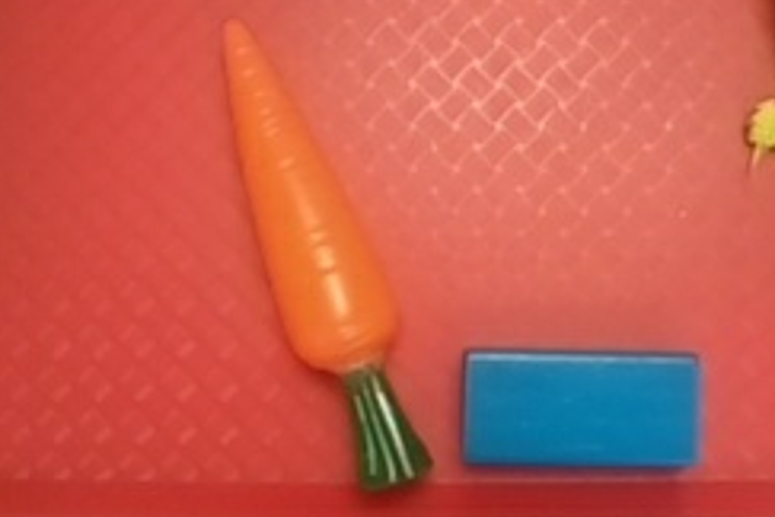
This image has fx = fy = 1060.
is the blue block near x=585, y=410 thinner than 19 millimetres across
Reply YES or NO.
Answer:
NO.
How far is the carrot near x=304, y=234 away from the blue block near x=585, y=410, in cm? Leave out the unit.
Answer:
8.5
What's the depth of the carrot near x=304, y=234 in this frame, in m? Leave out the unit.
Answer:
0.273
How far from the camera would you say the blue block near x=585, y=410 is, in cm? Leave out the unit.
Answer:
27.2
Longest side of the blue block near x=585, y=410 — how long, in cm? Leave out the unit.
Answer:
6.1
